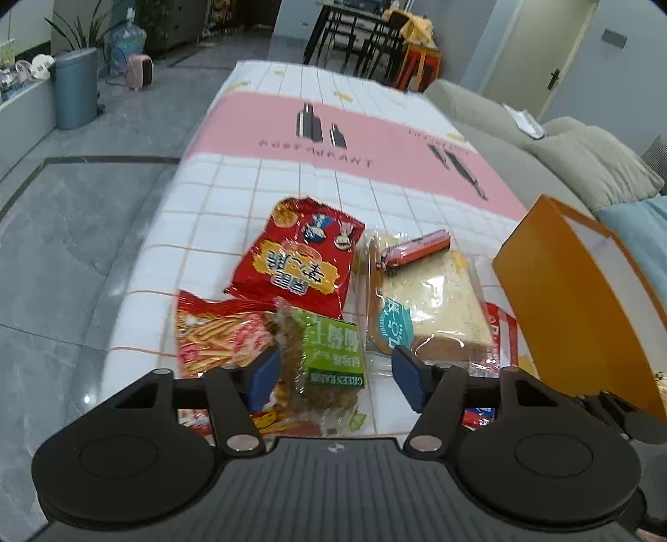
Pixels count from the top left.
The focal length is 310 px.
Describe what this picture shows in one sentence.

A black gripper is in front of several packaged snacks on a cloth-covered table, with an open box and a sofa to the right.

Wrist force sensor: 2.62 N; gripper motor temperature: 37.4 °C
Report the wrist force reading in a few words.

2.62 N

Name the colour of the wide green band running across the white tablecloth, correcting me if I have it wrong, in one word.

Pink

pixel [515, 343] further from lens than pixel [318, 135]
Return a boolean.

false

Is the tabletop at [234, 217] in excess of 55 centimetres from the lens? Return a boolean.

false

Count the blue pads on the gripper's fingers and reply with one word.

Two

